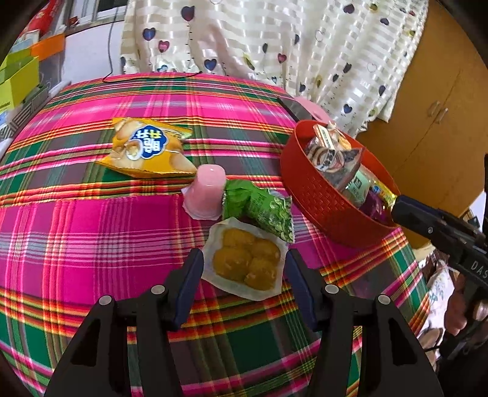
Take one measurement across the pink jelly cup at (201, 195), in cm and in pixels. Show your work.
Real size ≈ 5.2 cm
Endpoints: (198, 220), (207, 164)
Apparent size = √((207 - 198)² + (220 - 164)²) = 57 px
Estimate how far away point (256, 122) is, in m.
0.327
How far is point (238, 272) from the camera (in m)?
0.140
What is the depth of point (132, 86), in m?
0.326
